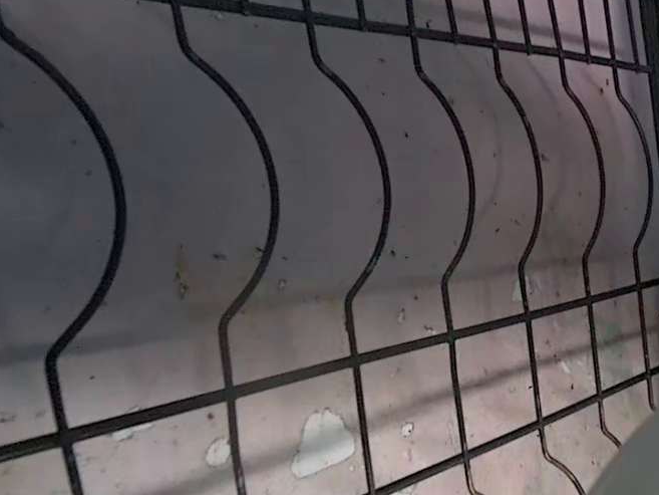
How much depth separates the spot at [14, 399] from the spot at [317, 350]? Roughly 3.4 cm
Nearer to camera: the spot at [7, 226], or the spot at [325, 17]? The spot at [7, 226]
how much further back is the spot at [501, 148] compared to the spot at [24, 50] Roughly 7.2 cm
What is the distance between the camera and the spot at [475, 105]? Roughly 25.2 cm
